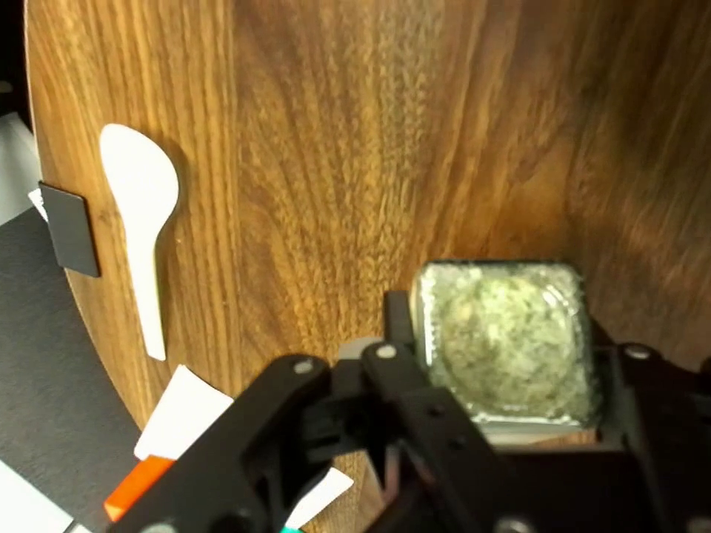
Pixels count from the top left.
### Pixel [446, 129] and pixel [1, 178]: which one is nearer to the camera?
pixel [446, 129]

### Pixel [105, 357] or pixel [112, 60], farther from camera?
pixel [105, 357]

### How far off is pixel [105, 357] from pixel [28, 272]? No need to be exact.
approx. 42 inches

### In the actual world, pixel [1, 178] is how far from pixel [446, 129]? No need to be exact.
approx. 63 inches

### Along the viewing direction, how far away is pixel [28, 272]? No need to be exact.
approx. 49 inches

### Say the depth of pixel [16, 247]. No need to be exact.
approx. 50 inches

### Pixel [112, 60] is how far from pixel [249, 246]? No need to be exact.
approx. 4 inches

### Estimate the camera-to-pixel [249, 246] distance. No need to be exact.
approx. 10 inches

